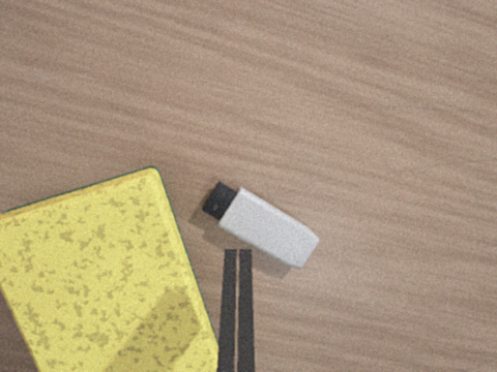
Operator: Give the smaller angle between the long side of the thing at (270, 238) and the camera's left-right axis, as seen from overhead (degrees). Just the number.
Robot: 33
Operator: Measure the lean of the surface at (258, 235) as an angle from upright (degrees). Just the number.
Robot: 90
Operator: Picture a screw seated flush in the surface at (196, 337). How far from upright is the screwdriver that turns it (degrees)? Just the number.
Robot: 0
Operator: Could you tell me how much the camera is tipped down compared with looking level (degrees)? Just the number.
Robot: 75
